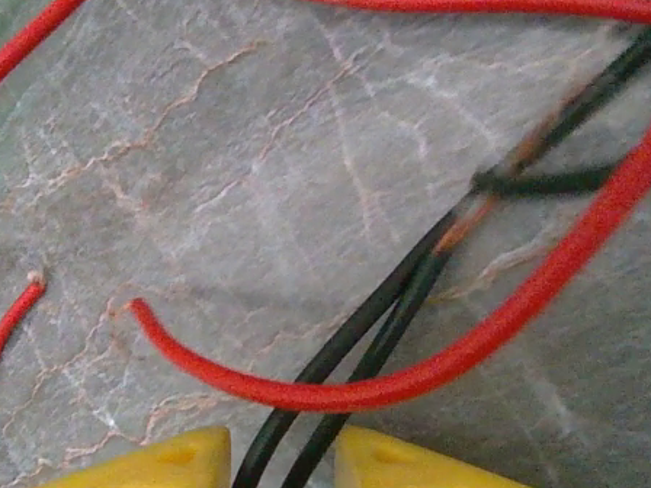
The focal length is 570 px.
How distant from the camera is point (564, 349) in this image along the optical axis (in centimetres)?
8.6

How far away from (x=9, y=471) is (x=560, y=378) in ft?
0.420

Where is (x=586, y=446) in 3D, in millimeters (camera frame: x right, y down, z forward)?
(38, 30, 86)

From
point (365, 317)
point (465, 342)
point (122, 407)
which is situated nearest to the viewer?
point (465, 342)

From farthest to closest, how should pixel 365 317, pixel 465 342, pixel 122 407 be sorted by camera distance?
1. pixel 122 407
2. pixel 365 317
3. pixel 465 342

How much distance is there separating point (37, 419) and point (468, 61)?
0.121 meters

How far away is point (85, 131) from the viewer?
0.387 ft

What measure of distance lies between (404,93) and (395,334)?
0.038m

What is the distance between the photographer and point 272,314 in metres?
0.104

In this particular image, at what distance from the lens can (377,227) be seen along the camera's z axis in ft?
0.313

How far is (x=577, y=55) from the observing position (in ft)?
0.271

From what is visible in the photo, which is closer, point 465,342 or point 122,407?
point 465,342

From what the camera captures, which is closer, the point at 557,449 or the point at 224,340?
the point at 557,449

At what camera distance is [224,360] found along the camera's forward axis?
10.8 cm

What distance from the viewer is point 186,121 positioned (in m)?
0.108

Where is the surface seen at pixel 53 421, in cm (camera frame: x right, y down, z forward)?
(-6.3, 4.2, 12.8)

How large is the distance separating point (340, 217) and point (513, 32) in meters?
0.039

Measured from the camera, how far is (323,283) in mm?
100

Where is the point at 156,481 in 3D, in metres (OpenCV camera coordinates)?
(-0.021, 0.030, 0.070)

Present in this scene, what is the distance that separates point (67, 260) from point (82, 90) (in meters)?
0.037

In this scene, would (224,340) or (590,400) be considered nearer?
(590,400)

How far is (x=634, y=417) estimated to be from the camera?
8.3 centimetres
